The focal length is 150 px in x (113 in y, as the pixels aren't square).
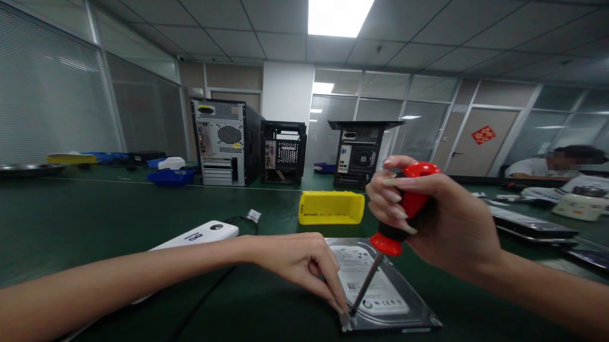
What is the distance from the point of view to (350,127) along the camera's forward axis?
0.639 m

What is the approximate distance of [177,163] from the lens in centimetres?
88.6

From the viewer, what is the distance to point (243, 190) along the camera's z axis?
2.156 ft

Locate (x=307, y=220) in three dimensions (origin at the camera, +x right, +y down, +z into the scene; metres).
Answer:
(0.007, 0.153, 0.356)

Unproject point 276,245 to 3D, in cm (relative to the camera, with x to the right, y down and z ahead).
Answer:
(-3.1, 10.9, 16.9)

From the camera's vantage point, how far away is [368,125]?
62.2cm

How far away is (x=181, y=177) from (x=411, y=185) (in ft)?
2.467

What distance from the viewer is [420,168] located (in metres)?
0.122

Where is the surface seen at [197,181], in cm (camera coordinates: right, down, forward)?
(-44.5, 5.6, 64.3)

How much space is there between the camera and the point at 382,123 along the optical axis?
2.023ft

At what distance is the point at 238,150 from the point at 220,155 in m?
0.073

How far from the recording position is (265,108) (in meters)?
3.047

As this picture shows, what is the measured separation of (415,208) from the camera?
116mm

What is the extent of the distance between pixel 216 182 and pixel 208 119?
31.6 cm

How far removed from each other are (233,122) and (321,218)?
1.726ft

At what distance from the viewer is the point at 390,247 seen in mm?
130
